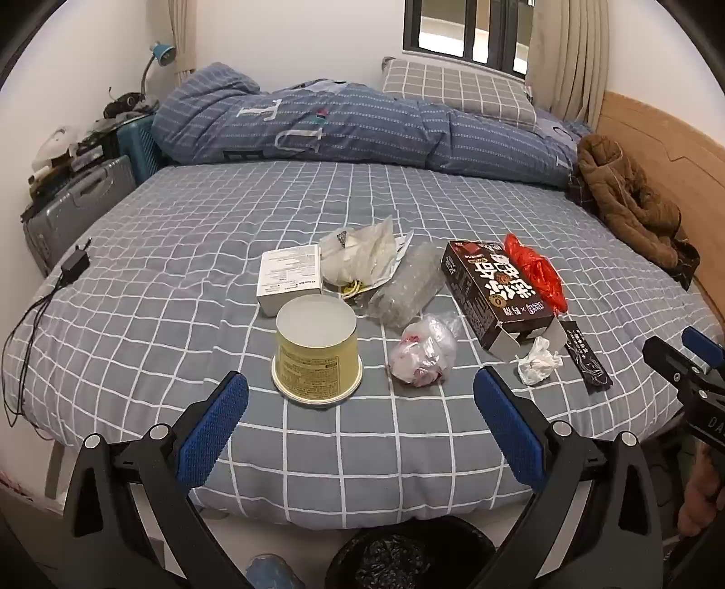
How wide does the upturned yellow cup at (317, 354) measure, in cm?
6.7
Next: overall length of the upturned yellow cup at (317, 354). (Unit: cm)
9.7
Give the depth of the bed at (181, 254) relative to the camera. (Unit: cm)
39.4
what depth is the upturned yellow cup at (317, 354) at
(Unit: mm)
202
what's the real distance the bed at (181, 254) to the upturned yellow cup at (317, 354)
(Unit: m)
0.348
